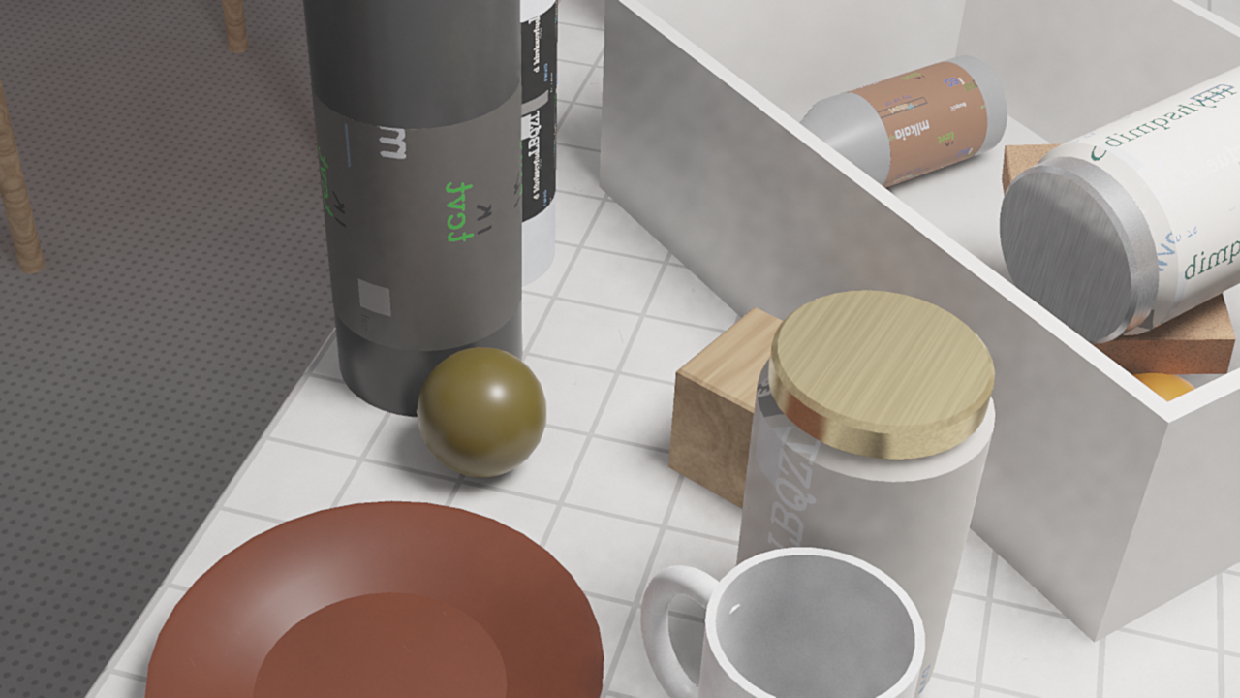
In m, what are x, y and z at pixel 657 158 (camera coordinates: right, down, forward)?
(0.019, -0.098, 0.827)

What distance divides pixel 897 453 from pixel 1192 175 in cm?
19.9

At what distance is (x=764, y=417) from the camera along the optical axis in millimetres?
549

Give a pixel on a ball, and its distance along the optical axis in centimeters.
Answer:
(481, 412), 67.4 centimeters

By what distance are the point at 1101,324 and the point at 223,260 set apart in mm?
1378

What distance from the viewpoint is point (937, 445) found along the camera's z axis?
525mm

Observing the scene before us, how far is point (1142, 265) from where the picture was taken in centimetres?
61.9

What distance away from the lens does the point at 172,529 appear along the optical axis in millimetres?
1524

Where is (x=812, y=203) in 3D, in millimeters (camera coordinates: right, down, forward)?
(86, -65, 721)

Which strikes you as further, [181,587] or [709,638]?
[181,587]

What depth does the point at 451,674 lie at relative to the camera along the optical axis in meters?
0.621

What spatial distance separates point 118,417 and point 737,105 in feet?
3.532

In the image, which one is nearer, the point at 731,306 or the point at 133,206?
the point at 731,306

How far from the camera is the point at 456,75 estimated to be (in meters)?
0.633

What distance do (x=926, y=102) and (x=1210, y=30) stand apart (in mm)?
147

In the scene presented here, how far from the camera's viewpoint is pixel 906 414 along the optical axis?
0.523 metres

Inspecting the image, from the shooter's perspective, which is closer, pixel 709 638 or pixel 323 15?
pixel 709 638

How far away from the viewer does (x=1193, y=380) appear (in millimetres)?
776
